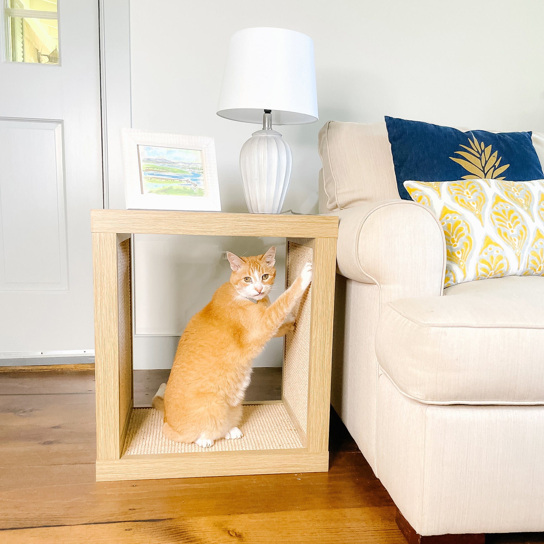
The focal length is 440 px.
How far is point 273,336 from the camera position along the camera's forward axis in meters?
1.18

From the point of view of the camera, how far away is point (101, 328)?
1015mm

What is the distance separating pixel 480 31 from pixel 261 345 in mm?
1677

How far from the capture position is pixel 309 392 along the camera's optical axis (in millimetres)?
1106

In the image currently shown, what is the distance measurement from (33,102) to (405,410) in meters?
1.75

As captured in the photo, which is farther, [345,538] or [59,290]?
[59,290]

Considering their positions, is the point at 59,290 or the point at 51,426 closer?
the point at 51,426

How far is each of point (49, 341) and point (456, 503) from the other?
5.39ft

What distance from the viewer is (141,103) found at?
1708mm

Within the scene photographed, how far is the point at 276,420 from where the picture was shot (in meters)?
1.33

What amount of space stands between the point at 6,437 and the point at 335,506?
94 cm

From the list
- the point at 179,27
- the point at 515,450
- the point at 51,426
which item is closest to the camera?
the point at 515,450

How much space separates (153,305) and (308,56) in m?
1.12

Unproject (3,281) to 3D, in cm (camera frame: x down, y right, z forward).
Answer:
(4, -110, 180)

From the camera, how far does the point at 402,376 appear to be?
805 mm

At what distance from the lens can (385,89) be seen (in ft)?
6.07

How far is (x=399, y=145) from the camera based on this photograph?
1276 millimetres

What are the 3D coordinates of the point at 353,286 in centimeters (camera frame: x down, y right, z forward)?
(4, 22, 116)

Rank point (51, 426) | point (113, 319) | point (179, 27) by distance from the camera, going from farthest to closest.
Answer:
1. point (179, 27)
2. point (51, 426)
3. point (113, 319)

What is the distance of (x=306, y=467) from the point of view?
3.65 ft

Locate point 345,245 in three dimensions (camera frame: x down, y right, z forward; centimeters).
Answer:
(-6, 17, 104)

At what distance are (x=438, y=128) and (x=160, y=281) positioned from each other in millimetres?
1174

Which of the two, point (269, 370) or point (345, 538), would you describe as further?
point (269, 370)
